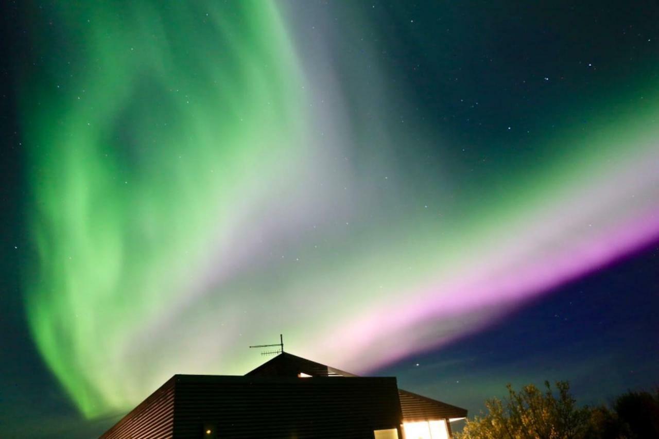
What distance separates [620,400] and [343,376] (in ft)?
83.4

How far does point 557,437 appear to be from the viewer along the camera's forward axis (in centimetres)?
1548

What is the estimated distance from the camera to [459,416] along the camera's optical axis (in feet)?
74.2

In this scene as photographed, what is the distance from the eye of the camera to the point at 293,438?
15.0m

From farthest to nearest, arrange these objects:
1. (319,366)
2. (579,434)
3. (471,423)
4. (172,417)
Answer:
(319,366) > (471,423) > (579,434) > (172,417)

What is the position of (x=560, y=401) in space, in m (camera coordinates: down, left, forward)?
(7.19, -9.16, 15.84)

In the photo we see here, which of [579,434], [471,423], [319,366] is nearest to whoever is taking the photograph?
[579,434]

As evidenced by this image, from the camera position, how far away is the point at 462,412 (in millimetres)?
22891

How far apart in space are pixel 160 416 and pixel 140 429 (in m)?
3.54

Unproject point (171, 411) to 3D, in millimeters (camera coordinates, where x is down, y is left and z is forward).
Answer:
(6328, 5217, 13188)

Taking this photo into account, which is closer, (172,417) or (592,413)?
(172,417)

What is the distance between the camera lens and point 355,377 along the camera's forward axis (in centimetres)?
1770

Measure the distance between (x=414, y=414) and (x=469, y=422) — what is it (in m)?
3.08

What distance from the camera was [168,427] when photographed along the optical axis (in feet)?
43.3

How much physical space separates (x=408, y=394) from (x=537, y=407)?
6768 mm

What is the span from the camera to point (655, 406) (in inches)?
1098

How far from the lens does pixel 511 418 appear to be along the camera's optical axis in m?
16.8

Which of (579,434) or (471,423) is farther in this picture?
(471,423)

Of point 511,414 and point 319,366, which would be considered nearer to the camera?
point 511,414

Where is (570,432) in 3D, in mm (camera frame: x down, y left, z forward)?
(8201, -9261, 15398)

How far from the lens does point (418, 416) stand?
68.3 feet

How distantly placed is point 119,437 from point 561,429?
67.4 ft

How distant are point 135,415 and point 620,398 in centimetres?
3326
